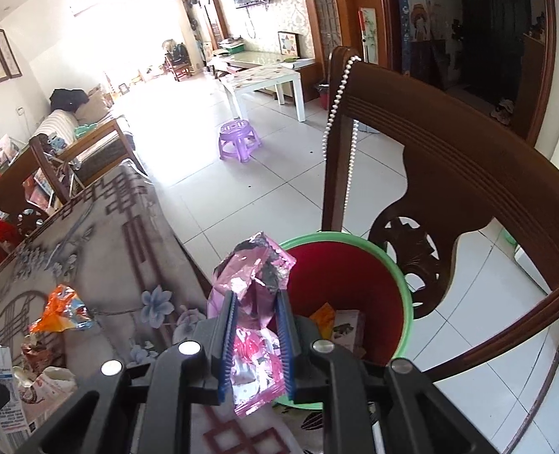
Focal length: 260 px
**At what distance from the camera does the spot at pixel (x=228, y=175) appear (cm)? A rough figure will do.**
172 centimetres.

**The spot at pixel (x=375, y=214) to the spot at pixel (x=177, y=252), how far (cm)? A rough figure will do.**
116 centimetres.

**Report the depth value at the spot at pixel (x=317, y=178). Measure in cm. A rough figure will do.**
156 centimetres.

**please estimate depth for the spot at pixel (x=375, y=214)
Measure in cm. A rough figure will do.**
132 centimetres.

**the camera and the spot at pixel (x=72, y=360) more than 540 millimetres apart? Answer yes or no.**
No.

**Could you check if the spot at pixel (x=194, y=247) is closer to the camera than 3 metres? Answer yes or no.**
Yes.

